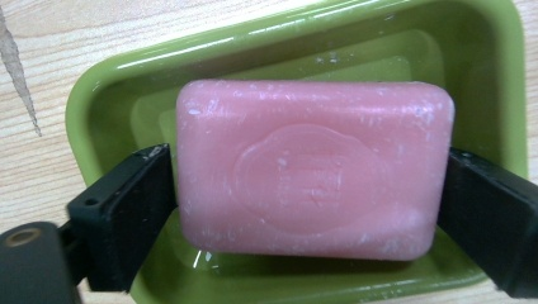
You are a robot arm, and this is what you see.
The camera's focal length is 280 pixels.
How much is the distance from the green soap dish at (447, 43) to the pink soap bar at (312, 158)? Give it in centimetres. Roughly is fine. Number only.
6

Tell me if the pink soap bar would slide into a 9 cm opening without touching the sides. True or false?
true

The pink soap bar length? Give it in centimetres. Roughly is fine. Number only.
7

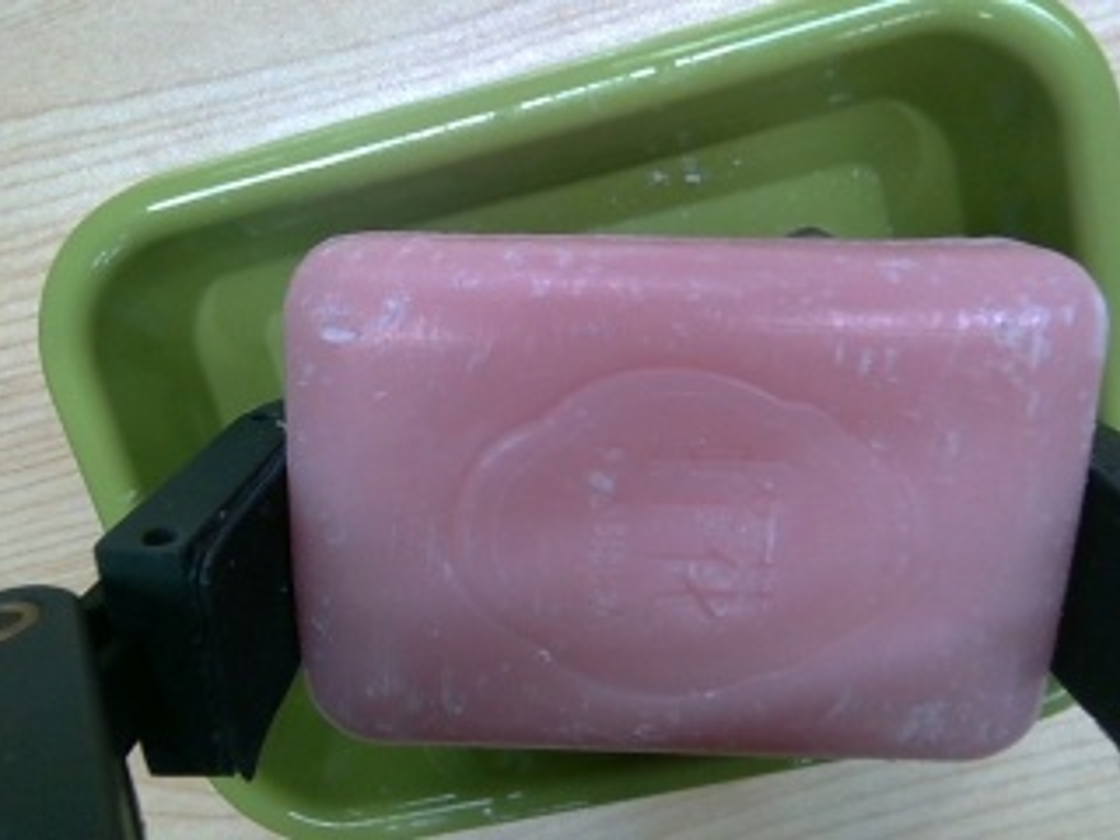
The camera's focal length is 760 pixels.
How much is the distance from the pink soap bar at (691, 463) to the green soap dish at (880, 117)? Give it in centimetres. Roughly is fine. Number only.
7

